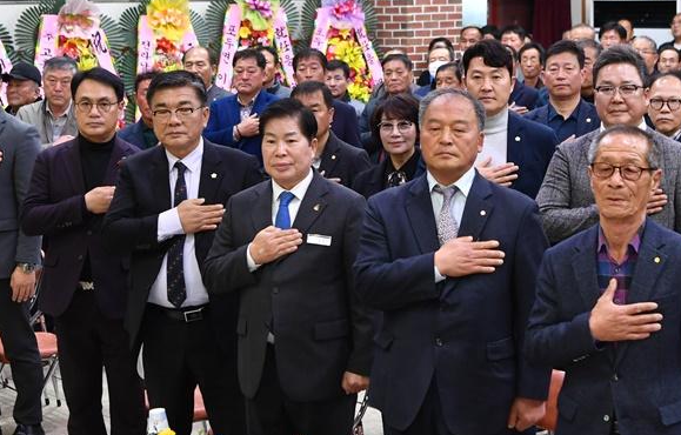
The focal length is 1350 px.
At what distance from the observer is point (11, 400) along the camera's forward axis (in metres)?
7.11

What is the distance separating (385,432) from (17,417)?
290cm

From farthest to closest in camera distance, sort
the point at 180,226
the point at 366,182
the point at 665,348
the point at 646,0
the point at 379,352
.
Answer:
the point at 646,0
the point at 366,182
the point at 180,226
the point at 379,352
the point at 665,348

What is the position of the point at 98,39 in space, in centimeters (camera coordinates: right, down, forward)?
(-192, -141, 1070)

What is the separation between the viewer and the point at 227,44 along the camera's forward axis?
37.8ft

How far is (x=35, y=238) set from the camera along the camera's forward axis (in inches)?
235

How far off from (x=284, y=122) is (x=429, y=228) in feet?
2.30

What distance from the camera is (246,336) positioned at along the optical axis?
447cm

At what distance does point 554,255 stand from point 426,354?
0.54m

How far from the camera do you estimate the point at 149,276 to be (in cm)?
492

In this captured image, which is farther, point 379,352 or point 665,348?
point 379,352

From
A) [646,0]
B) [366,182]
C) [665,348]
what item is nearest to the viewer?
[665,348]

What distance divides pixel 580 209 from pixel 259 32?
730 centimetres

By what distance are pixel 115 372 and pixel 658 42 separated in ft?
34.4

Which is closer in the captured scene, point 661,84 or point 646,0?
point 661,84

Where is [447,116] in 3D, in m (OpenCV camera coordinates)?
(0.31, -0.29, 3.92)

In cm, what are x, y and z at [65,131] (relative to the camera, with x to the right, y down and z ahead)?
(-156, -49, 765)

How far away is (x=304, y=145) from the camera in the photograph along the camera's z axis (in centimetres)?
443

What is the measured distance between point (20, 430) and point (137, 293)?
1.72 m

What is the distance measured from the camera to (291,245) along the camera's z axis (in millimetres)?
4283

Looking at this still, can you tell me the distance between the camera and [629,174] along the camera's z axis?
135 inches

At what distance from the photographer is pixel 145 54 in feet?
36.2

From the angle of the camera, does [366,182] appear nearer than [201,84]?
No
